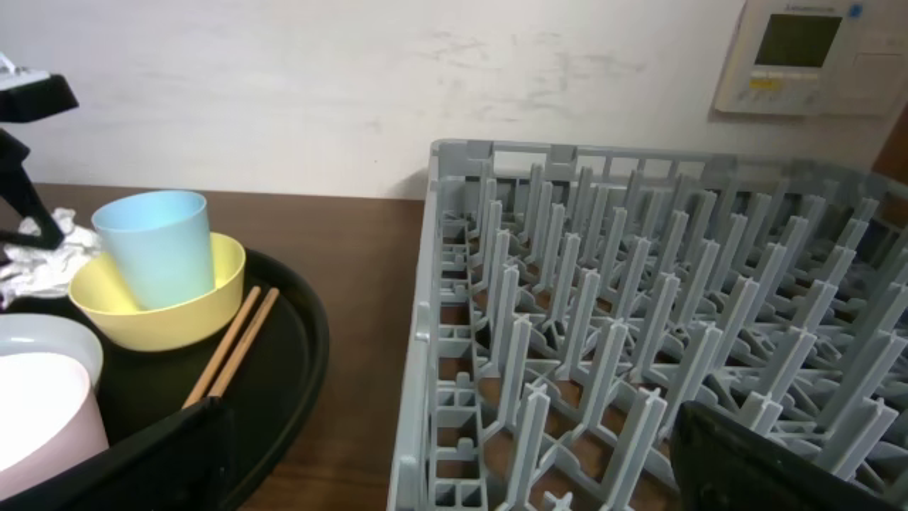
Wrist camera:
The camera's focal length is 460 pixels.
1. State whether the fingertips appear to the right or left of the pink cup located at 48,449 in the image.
right
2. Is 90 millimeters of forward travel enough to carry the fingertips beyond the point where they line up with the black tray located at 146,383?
no
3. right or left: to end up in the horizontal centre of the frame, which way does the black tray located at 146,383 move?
right
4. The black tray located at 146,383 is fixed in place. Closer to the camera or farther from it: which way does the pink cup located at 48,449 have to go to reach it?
farther
